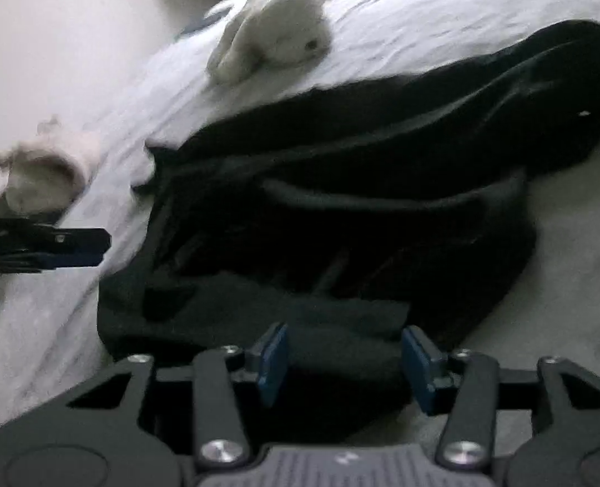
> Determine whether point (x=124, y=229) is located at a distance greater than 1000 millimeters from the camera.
Nope
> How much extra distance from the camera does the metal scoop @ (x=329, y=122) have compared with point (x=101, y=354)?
Not in the image
